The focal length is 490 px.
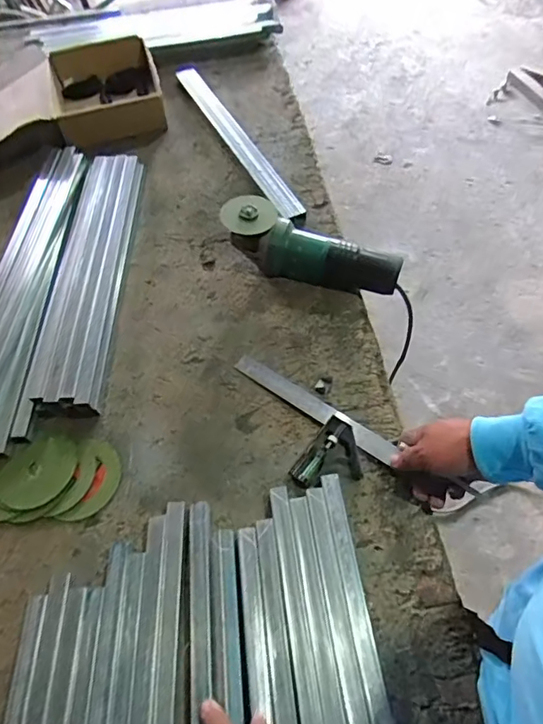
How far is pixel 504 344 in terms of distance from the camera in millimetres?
1504

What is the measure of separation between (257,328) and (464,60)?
7.726 feet

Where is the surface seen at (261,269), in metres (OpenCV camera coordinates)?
(-0.016, -0.143, 0.758)

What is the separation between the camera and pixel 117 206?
80.8 centimetres

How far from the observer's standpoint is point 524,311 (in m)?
1.569

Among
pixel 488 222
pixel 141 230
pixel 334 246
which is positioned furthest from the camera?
pixel 488 222

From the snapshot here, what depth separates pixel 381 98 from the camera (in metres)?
2.243

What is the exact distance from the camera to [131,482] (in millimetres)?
602

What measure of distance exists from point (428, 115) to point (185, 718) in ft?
7.680

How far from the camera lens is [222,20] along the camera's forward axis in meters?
1.198

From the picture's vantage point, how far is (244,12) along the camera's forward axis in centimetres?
117.1

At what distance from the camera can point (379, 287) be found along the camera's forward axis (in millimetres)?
712

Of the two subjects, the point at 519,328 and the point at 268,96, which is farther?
the point at 519,328

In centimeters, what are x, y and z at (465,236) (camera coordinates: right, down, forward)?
(69.1, -44.8, 174.9)

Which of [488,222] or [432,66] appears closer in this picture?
[488,222]

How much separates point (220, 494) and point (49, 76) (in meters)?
0.950

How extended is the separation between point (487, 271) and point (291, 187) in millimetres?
1068

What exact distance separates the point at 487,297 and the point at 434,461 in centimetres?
125.4

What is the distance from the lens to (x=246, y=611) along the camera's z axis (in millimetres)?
501

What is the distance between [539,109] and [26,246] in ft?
7.322

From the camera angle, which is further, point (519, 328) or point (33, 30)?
point (519, 328)

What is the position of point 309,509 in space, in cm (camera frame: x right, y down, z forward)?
(4.3, 16.6, 55.0)

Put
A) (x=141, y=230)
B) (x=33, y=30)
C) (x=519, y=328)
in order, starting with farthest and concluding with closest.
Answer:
(x=519, y=328) > (x=33, y=30) > (x=141, y=230)
